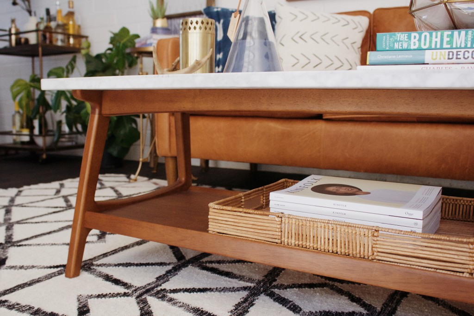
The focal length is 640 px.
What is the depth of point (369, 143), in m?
2.35
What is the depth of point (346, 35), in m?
2.77
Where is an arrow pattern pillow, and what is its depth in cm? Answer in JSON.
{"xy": [318, 39], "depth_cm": 275.8}
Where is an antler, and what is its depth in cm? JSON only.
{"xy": [175, 64], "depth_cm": 187.4}
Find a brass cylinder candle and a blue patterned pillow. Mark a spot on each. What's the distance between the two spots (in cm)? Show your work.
Brass cylinder candle: at (197, 42), depth ≈ 184.1 cm
Blue patterned pillow: at (222, 32), depth ≈ 289.3 cm
Difference across the image ≈ 24.2 cm
Depth difference = 289.3 − 184.1 = 105.2 cm
Straight-line distance = √(difference across the image² + depth difference²) = √(24.2² + 105.2²) = 107.9 cm
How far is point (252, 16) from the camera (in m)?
1.73
